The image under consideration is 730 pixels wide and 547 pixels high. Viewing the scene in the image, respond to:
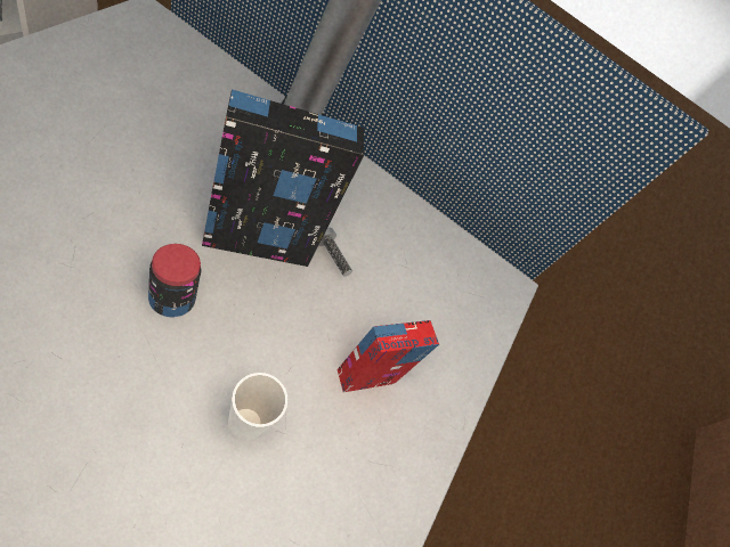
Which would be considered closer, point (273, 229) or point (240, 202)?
point (240, 202)

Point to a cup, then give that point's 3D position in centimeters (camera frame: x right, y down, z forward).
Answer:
[256, 406], at (-15.2, 18.6, 71.0)

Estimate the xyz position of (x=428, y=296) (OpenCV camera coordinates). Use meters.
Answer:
(0.119, 0.044, 0.955)

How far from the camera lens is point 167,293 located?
0.693 metres

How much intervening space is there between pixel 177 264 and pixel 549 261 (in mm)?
807

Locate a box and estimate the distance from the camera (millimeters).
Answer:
(387,354), 684 millimeters

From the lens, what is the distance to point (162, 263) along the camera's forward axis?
67.9 cm

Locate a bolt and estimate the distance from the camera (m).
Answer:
(335, 252), 0.897 m

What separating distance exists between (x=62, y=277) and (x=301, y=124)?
16.13 inches

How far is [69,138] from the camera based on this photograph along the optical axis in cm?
85.5

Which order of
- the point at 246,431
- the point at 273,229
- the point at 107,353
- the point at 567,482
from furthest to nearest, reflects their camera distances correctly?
the point at 567,482, the point at 273,229, the point at 107,353, the point at 246,431

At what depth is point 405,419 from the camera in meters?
0.805

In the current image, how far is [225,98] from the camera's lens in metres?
1.039

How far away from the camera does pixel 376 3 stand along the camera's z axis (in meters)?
0.711

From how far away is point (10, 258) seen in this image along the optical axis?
71.7cm

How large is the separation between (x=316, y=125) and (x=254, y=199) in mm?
150

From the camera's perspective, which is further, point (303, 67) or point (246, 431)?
point (303, 67)

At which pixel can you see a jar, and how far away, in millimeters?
(173, 279), 673 millimeters

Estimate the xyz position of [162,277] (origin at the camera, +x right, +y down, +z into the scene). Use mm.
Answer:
(-267, 5, 670)

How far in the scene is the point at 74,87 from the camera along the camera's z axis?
0.916 m

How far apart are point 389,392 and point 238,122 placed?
18.39 inches
